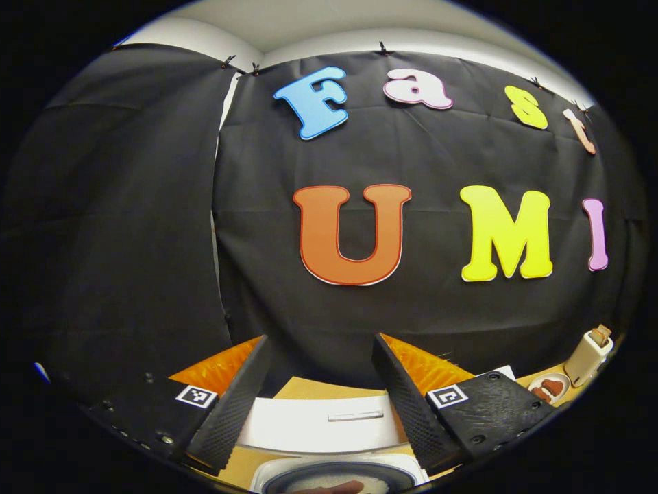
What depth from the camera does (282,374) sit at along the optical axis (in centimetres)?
60.0

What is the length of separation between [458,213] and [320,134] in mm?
466

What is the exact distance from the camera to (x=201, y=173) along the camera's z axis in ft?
1.887

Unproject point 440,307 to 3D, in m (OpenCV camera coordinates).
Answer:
(0.285, 0.175, 0.488)

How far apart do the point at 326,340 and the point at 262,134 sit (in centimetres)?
74.9

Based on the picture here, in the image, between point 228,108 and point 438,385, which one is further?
point 228,108

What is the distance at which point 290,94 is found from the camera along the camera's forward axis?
0.591m

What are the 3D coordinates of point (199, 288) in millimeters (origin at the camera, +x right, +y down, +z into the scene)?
(-398, 142, 578)

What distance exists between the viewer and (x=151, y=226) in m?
0.453

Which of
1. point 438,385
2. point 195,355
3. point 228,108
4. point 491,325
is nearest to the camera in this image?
point 438,385

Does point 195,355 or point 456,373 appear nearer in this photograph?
point 456,373

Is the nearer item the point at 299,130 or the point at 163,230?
the point at 163,230

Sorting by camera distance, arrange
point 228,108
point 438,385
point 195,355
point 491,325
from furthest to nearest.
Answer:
point 228,108 → point 195,355 → point 491,325 → point 438,385

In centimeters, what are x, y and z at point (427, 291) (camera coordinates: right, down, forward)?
(24.5, 12.4, 49.6)

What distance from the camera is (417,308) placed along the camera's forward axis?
0.501 metres

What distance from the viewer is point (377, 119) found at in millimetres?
530

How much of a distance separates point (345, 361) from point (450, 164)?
681 mm

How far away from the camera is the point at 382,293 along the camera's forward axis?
52.0 cm

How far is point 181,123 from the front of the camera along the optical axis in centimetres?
47.1

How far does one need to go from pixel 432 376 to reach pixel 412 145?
1.984 feet

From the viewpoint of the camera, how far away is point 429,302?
1.623 ft

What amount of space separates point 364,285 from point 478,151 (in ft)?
1.772
